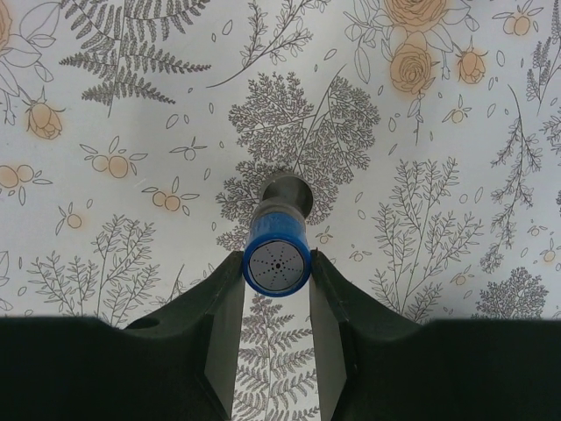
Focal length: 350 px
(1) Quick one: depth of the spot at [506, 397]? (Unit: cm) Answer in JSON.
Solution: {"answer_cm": 3.0}
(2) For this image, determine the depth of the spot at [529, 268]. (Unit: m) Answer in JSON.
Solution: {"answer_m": 0.257}
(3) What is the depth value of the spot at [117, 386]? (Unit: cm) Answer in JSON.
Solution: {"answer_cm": 3.7}
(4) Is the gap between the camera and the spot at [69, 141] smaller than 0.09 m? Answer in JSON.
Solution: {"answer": false}
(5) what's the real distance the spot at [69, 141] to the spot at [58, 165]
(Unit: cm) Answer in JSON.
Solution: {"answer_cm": 1.5}
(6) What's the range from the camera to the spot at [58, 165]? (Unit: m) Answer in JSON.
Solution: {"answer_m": 0.194}
